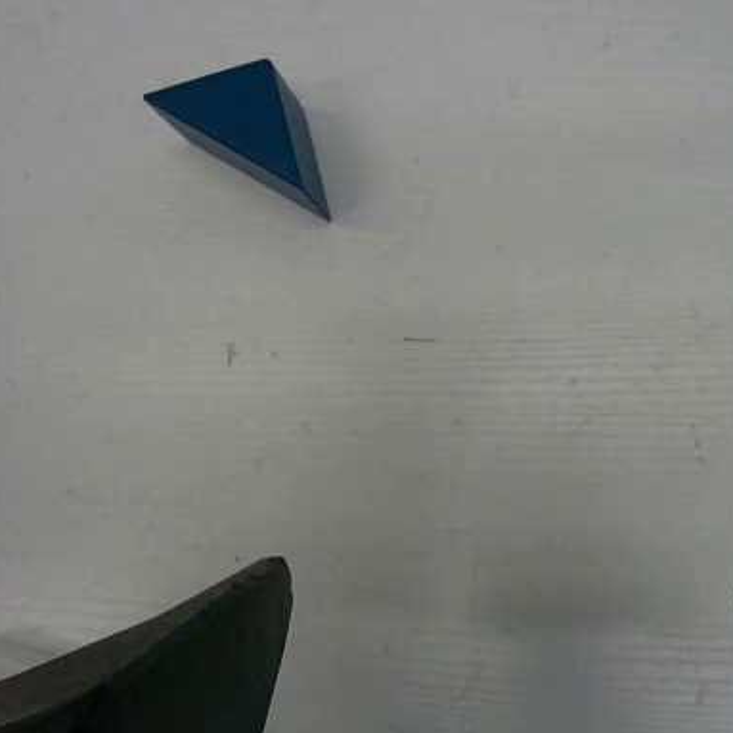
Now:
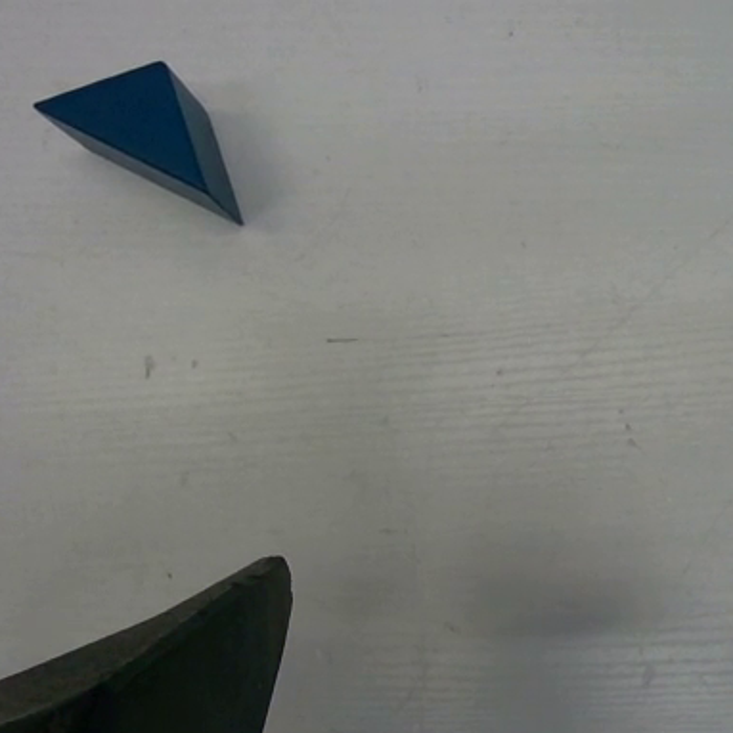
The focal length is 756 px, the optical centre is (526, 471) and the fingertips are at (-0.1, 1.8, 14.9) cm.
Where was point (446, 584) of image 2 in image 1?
[506, 587]
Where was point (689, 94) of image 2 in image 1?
out of view
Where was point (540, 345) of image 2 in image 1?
[616, 356]
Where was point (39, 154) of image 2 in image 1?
[142, 142]
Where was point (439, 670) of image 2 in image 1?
[493, 672]
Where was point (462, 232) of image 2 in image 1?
[545, 239]
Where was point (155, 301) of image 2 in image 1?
[242, 290]
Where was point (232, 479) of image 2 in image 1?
[303, 469]
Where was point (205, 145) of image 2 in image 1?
[301, 142]
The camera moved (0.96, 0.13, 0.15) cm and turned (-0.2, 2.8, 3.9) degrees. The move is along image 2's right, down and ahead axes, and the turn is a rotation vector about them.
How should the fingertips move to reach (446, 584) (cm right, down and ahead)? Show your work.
Same point in image 1: (506, 587)
Lens distortion: small
With the camera's turn undone = (506, 587) rotated by (0.2, -2.8, -3.9) degrees = (477, 587)
Disparity in x = 477 - 446 = 31 px
Pixels from centre = 477 - 526 = -49 px
Depth = (focal length * move right - pixels from centre * move ahead) / disparity = (756 * 0.96 - (-49) * 0.15) / 31 = (725.76 - (-7.35)) / 31 = 733.11 / 31 = 23.6 cm
Right of the camera = (x - centre x) * depth / focal length = (446 - 526) * 23.6 / 756 = -2.5 cm
Down from the camera = (y - centre y) * depth / focal length = (584 - 471) * 23.6 / 756 = 3.5 cm
From the fingertips = (right, down, depth) - fingertips = (-2.5, 3.5, 23.6) - (-0.1, 1.8, 14.9) = (-2.4, 1.7, 8.7) cm
Would the fingertips close on that exact spot? no
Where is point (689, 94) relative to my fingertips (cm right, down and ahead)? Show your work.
Same point in image 1: out of view, so can't triangulate
Estimated depth ≈ 23.8 cm
Right of the camera = (x - centre x) * depth / focal length = (689 - 526) * 23.8 / 756 = 5.1 cm
Down from the camera = (y - centre y) * depth / focal length = (94 - 471) * 23.8 / 756 = -11.9 cm
From the fingertips = (right, down, depth) - fingertips = (5.1, -11.9, 23.8) - (-0.1, 1.8, 14.9) = (5.2, -13.7, 8.9) cm
Would the fingertips close on that exact spot? no
